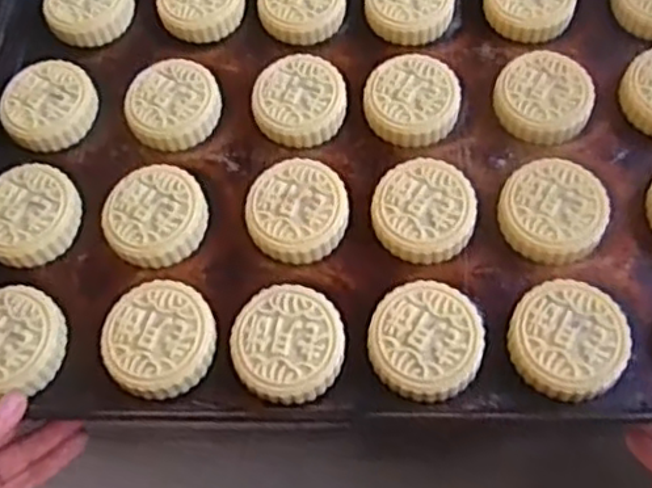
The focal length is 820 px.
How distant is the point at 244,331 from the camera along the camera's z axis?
1.772ft

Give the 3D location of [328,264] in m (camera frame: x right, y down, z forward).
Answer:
(0.002, 0.012, 0.585)

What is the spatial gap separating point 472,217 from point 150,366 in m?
0.23

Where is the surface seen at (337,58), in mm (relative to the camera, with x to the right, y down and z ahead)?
(9, -152, 652)

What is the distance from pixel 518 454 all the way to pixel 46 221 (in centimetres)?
98.0

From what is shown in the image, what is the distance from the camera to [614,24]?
648 millimetres

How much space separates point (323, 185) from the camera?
1.913ft

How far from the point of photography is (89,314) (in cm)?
57.8

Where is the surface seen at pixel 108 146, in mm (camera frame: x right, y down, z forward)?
(-169, -78, 632)

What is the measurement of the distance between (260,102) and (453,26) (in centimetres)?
17.7

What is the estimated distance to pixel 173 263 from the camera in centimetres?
58.3

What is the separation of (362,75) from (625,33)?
21.6 centimetres

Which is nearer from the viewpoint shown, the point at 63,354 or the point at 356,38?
the point at 63,354

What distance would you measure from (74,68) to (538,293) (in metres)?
0.39

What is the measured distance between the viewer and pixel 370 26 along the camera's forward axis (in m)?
0.66

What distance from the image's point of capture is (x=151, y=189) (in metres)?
0.59

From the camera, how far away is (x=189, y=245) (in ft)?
1.91

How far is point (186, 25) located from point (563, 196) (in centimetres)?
32.5

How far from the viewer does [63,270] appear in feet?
1.95

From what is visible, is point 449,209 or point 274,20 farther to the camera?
point 274,20
